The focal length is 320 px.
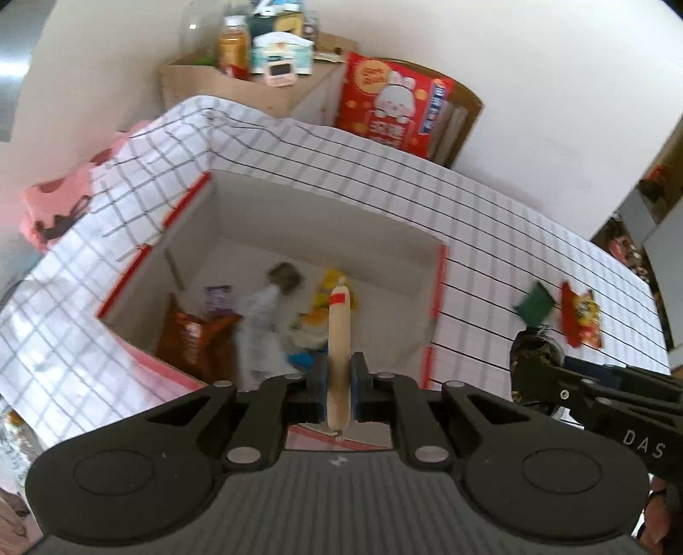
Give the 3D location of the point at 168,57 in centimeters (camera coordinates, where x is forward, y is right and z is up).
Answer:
(52.6, -39.4, 52.9)

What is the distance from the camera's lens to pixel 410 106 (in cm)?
89.0

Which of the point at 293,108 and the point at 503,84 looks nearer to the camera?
the point at 293,108

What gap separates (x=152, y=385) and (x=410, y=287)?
1.030 ft

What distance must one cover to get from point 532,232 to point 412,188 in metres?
0.249

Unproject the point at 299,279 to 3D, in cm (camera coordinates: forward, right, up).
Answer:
(36.9, -4.4, 0.5)

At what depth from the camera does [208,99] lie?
0.504 metres

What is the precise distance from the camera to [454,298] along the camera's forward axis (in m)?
0.409

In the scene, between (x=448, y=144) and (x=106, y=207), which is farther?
(x=448, y=144)

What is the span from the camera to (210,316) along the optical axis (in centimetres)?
31.6

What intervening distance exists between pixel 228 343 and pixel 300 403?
0.223m

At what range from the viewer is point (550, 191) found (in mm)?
1070

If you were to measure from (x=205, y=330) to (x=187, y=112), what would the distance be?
445 millimetres

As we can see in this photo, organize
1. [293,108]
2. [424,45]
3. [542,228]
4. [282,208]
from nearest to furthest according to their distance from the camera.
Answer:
[282,208] < [542,228] < [293,108] < [424,45]

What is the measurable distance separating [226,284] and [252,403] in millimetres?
305

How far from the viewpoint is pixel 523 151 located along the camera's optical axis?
994mm

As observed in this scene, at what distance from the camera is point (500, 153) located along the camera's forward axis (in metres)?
1.043

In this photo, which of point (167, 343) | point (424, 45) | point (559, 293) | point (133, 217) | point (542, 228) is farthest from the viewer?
point (424, 45)

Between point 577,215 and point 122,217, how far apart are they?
156.4cm

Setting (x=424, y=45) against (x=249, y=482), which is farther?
(x=424, y=45)

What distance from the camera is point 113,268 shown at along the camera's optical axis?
13.69 inches

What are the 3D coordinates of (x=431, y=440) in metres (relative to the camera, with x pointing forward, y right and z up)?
(0.063, 0.021, -0.035)

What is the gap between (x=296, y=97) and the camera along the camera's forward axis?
0.605 metres
